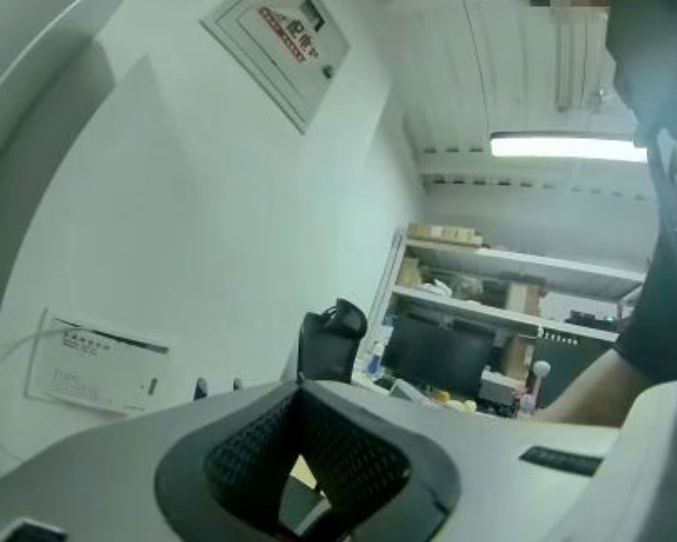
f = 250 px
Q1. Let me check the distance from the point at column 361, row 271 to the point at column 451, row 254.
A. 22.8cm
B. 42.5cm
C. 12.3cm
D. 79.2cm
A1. D. 79.2cm

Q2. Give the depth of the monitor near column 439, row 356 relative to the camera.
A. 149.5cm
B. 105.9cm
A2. A. 149.5cm

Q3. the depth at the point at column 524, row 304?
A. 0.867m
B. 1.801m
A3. B. 1.801m

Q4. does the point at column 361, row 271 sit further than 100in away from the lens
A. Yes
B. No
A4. B. No

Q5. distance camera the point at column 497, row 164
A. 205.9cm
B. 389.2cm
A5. A. 205.9cm

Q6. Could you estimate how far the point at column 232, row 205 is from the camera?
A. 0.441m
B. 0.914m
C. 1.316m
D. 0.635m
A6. D. 0.635m

